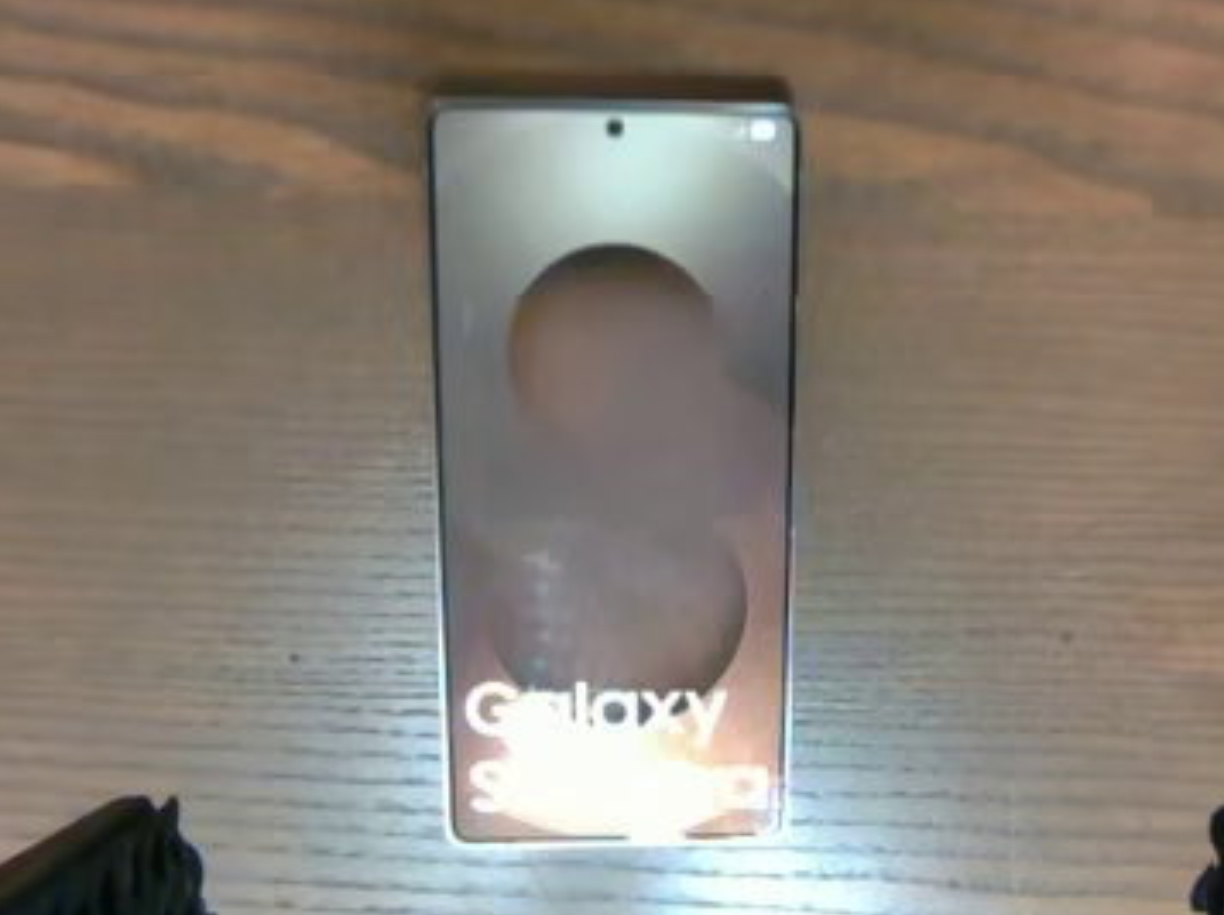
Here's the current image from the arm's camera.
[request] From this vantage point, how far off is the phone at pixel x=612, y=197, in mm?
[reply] approximately 229 mm
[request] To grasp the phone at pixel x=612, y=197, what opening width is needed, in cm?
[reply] approximately 7.5 cm
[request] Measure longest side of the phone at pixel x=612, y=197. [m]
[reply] approximately 0.163 m
